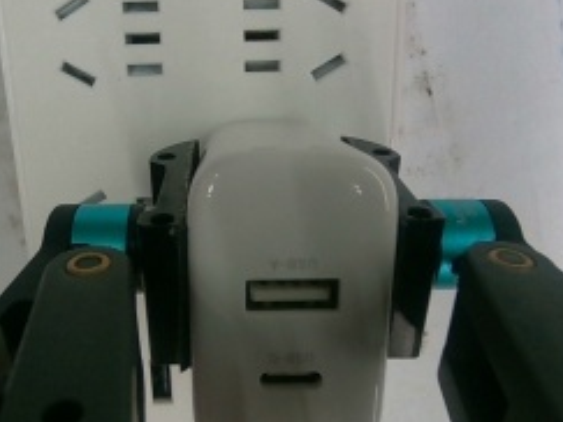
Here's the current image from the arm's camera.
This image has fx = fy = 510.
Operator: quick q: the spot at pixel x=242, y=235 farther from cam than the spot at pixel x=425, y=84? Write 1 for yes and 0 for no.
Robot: 0
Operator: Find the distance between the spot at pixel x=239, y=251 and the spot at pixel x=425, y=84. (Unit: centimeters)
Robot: 8.7 centimeters
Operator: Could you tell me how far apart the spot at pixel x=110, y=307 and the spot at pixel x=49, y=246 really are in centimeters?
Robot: 2.6 centimeters
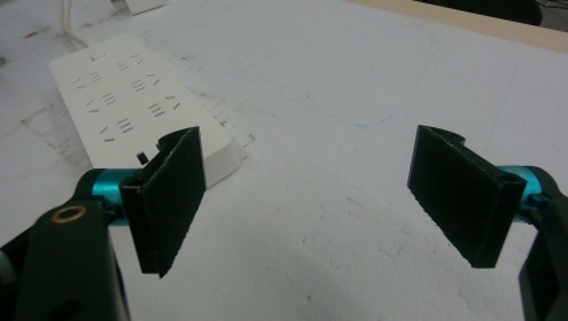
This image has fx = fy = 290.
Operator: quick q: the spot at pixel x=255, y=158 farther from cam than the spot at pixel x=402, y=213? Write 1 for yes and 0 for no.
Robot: 1
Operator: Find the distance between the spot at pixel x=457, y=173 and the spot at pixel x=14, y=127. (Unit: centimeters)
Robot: 35.6 centimeters
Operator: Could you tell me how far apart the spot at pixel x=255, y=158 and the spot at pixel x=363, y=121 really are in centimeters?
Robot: 9.5 centimeters
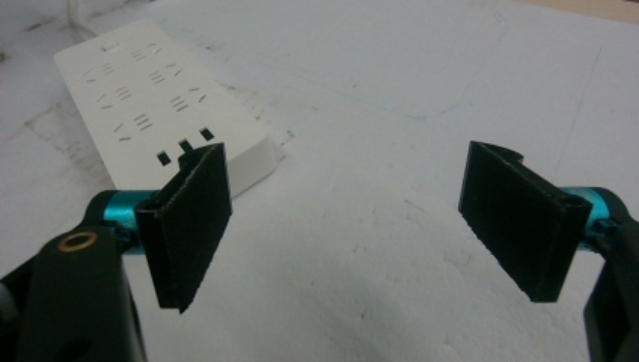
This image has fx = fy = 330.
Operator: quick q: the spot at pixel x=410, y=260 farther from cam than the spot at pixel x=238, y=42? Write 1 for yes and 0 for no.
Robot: 0
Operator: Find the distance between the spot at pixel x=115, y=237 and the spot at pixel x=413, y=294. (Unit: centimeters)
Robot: 13.1 centimeters
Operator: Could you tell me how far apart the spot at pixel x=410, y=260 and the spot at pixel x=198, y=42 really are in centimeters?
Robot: 28.8 centimeters
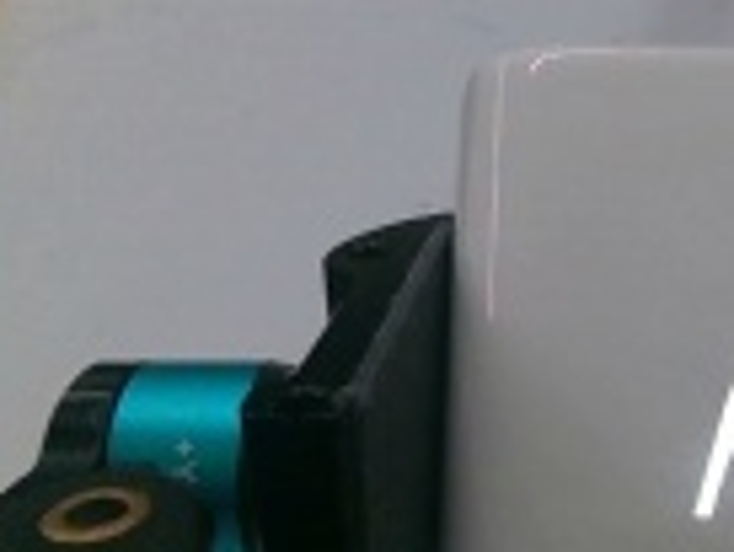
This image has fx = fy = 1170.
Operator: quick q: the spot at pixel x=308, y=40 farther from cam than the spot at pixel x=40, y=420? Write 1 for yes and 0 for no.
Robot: 1
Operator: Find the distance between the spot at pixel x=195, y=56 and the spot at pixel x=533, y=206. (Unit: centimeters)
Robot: 31.2 centimeters
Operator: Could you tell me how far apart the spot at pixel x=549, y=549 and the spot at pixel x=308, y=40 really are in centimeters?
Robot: 30.5 centimeters
